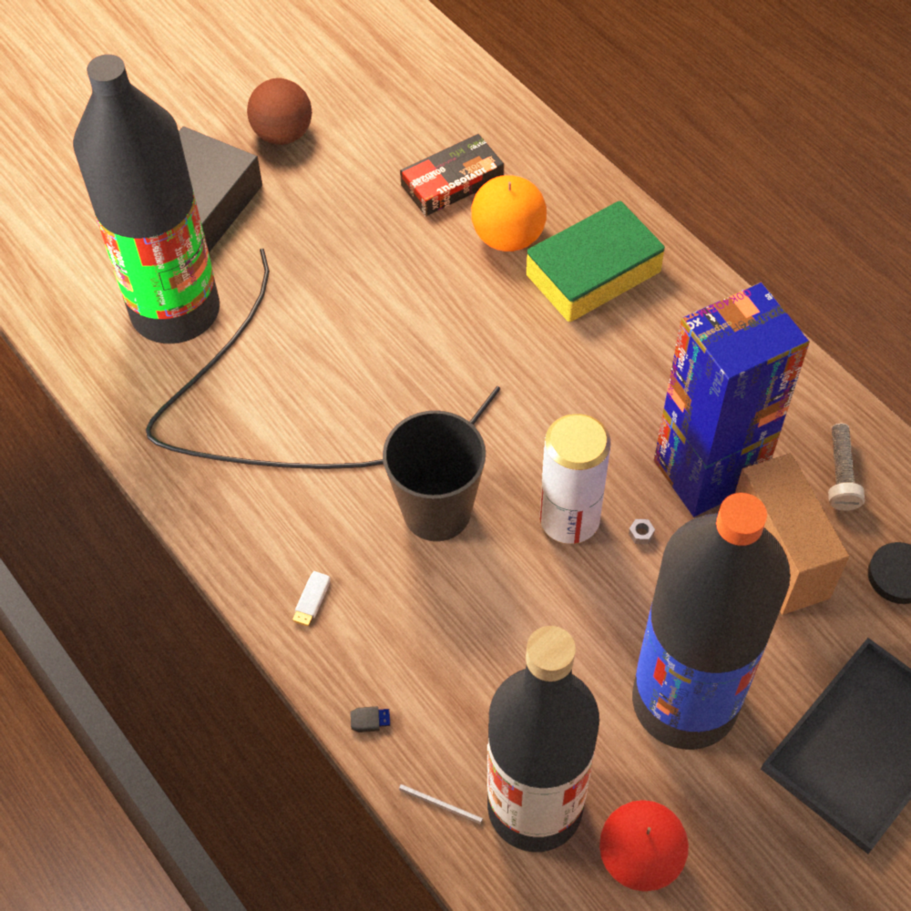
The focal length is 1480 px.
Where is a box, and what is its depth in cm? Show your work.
Position in the image: (727, 394)
Endpoints: (669, 380), (784, 417)
Apparent size = sqrt((784 - 669)**2 + (417 - 380)**2) = 121 px
Physical size ~ 10.1 cm
Depth = focal length * physical size / apparent size = 1480 * 10.1 / 121 = 123.5 cm
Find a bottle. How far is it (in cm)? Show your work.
Position in the image: (145, 207)
Endpoints: (94, 214), (190, 182)
Apparent size = sqrt((190 - 94)**2 + (214 - 182)**2) = 101 px
Physical size ~ 8.6 cm
Depth = focal length * physical size / apparent size = 1480 * 8.6 / 101 = 126.0 cm
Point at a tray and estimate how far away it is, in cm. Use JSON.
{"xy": [853, 748], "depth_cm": 118.9}
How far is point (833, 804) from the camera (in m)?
1.17
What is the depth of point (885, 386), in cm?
234.8
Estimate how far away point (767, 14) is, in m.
2.79
